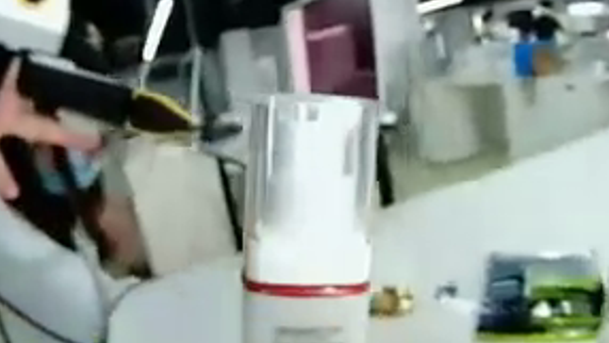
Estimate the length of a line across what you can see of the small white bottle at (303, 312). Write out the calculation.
Physical size ≈ 2.7 cm
Opposite edges: (244, 311), (369, 315)
Apparent size = √((369 - 244)² + (315 - 311)²) = 125 px
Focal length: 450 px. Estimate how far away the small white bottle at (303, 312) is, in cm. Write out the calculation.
Depth = focal length × physical size / apparent size = 450 × 2.7 / 125 = 9.7 cm
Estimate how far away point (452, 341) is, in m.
0.325
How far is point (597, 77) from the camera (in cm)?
214.8
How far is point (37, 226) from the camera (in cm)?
55.7
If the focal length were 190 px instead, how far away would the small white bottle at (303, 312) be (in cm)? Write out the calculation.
Depth = focal length × physical size / apparent size = 190 × 2.7 / 125 = 4.1 cm
